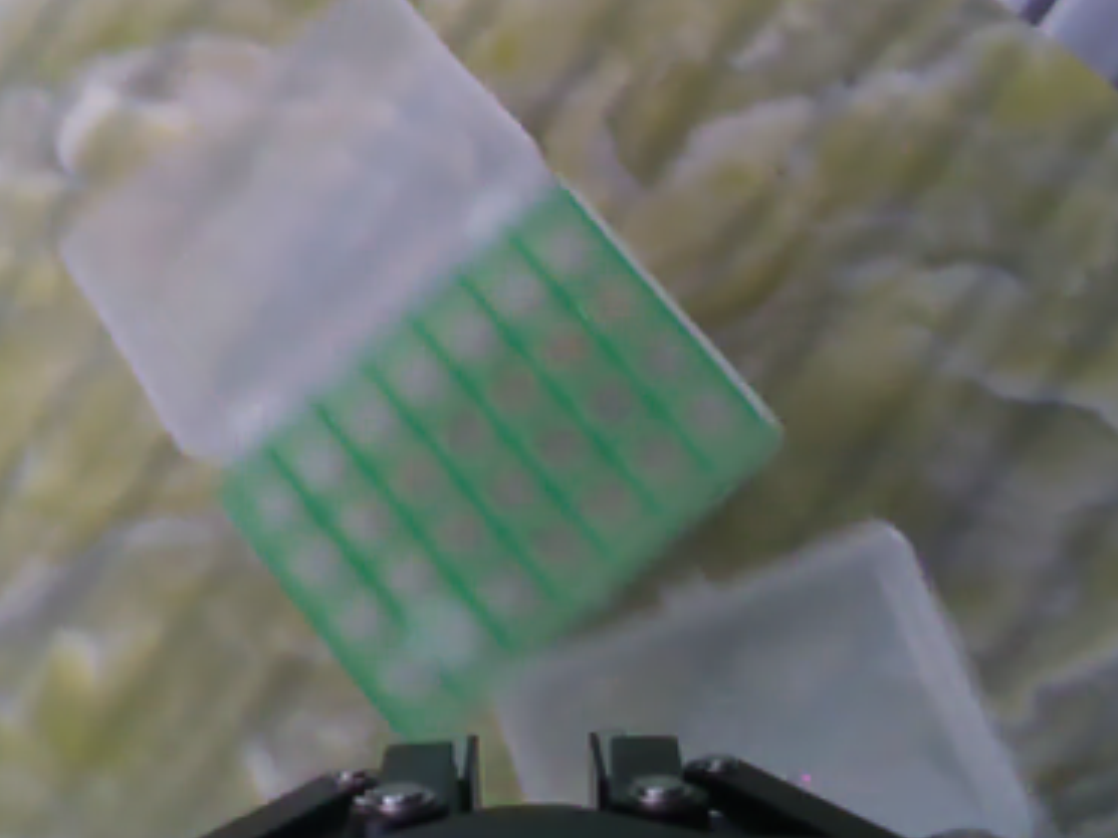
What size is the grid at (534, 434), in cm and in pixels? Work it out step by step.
Physical size ≈ 12.2 cm
Endpoints: (314, 625), (676, 312)
Apparent size = √((676 − 314)² + (625 − 312)²) = 479 px
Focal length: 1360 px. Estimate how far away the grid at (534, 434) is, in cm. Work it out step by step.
Depth = focal length × physical size ÷ apparent size = 1360 × 12.2 ÷ 479 = 34.6 cm
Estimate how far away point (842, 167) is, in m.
0.48
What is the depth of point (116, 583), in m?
0.48
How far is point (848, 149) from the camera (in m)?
0.48
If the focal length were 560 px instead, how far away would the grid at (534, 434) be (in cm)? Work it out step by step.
Depth = focal length × physical size ÷ apparent size = 560 × 12.2 ÷ 479 = 14.3 cm
